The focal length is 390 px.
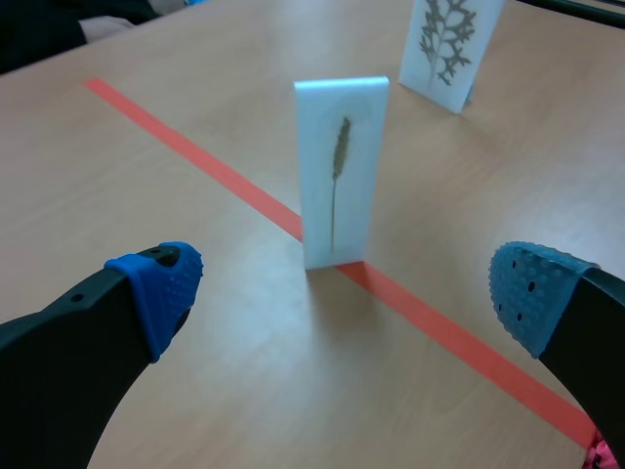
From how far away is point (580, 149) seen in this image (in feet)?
1.275

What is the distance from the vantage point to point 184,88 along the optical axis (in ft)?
1.464

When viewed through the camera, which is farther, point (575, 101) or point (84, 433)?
point (575, 101)

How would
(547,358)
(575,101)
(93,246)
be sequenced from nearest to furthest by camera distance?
(547,358), (93,246), (575,101)

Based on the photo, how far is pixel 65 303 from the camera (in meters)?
0.074

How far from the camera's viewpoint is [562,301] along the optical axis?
8.5 centimetres

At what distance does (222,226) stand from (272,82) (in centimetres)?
22.4

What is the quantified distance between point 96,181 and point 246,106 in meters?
0.174

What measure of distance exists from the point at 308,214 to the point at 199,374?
0.412 feet

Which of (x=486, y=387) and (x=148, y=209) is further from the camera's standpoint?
(x=148, y=209)

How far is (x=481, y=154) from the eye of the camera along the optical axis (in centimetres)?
38.1

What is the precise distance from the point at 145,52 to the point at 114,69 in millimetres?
51

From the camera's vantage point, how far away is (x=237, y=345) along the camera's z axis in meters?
0.259

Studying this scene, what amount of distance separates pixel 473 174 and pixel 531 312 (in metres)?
0.298

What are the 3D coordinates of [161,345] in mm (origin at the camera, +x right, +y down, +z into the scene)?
(-39, 26, 97)

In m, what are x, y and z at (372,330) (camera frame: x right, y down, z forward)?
(0.039, 0.062, 0.266)

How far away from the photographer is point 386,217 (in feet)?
1.081

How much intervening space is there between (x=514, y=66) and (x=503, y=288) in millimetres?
494

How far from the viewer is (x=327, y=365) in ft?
0.823

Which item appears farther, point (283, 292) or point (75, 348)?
point (283, 292)

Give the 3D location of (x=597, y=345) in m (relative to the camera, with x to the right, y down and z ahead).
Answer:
(0.058, 0.021, 0.079)

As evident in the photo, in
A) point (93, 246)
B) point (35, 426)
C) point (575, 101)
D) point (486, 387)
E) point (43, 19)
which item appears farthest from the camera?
point (43, 19)

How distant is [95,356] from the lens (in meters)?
0.076
